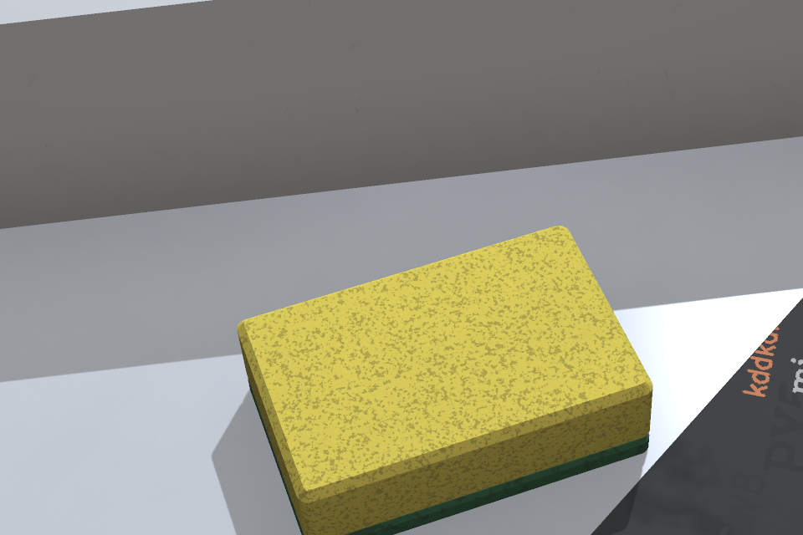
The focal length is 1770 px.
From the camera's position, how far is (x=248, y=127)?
0.48 m

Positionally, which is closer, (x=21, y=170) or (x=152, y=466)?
(x=152, y=466)

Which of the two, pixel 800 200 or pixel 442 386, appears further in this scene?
pixel 800 200

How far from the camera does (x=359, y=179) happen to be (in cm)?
50.2

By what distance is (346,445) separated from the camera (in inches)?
16.27

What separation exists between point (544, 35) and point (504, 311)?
7.9cm

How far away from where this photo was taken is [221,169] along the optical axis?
493 mm

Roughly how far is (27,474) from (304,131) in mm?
119

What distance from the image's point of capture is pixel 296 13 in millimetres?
453

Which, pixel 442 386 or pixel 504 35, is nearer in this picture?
pixel 442 386

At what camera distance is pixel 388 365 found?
1.404ft

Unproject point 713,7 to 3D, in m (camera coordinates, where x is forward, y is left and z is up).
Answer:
(0.465, -0.082, 0.069)

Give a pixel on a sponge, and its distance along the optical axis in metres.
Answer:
(446, 387), 0.422 metres

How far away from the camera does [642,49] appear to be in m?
0.47

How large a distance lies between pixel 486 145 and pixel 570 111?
0.03 meters

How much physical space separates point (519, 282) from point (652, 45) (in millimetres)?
80

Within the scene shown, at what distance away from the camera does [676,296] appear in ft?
1.55

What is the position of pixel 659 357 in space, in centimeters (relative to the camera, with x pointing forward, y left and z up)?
(45.9, -6.7, -2.3)
